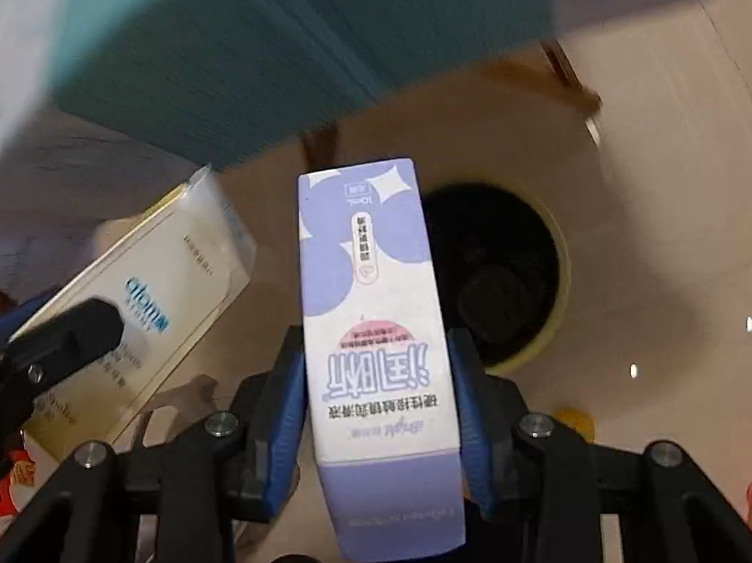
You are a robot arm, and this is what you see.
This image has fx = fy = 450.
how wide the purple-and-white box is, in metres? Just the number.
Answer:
0.035
